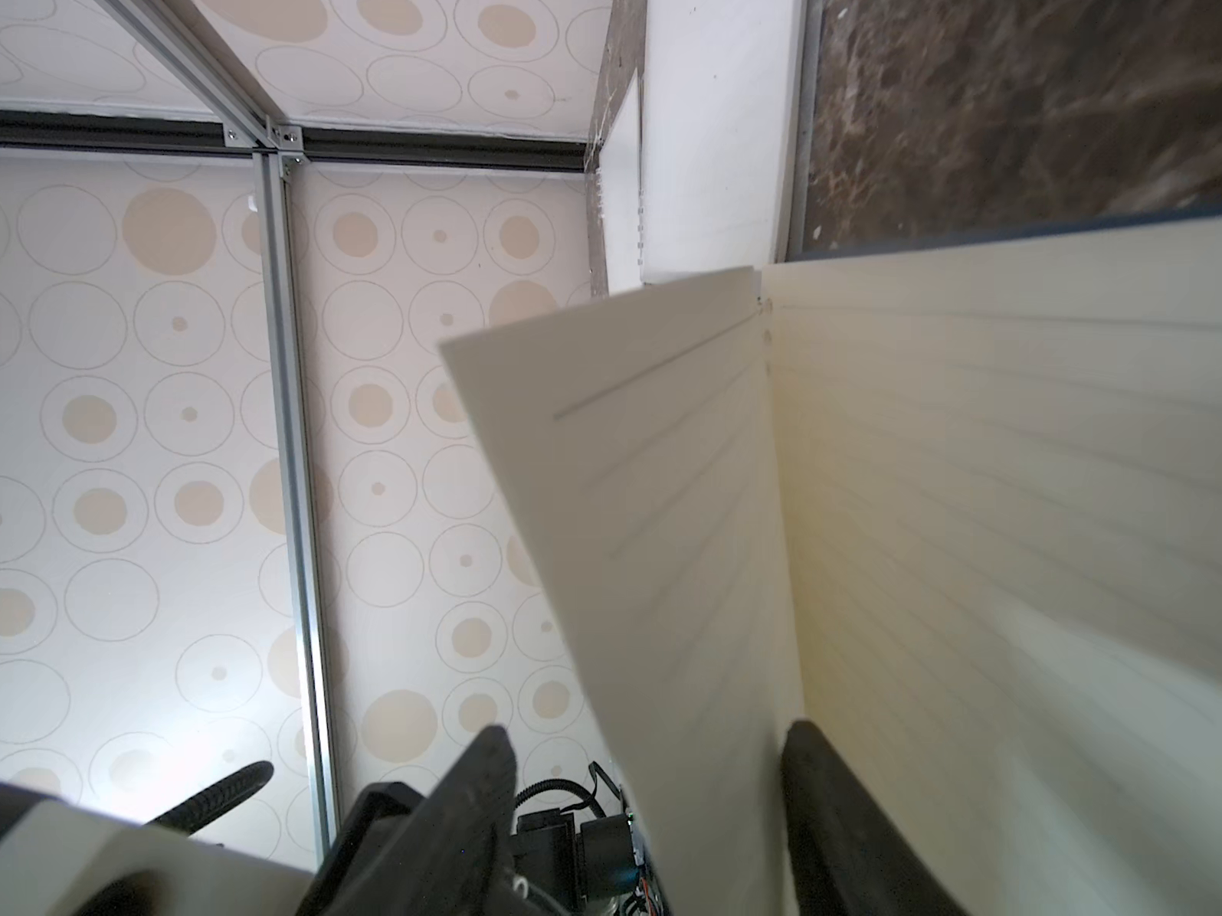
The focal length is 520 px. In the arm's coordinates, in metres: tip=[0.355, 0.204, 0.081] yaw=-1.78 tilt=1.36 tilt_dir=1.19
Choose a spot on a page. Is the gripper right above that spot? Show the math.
Page: pixel (1174, 793)
Going straight down, the gripper lands at: (755, 728)
Error right in the image ≈ 0.034 m
Error up in the image ≈ 0.012 m (as if seen from straight overhead; perspective puts the point's pixel below the landing spot)
Image right, in the arm's axes = (cos(yaw), sin(yaw)) = (cos(-1.78), sin(-1.78)) = (-0.208, -0.978)
Image up, in the arm's axes = (-sin(yaw), cos(yaw)) = (0.978, -0.208)
Move = error right × image right + error up × image up = 0.034 × (-0.208, -0.978) + 0.012 × (0.978, -0.208) = (0.005, -0.036) m
New position = tip + move = (0.355, 0.204) + (0.005, -0.036) = (0.360, 0.168) m
Distance to move = √(0.005² + (-0.036)²) = 0.036 m
Lined up (within 0.02 m)? 0.036 ≥ 0.02, so no
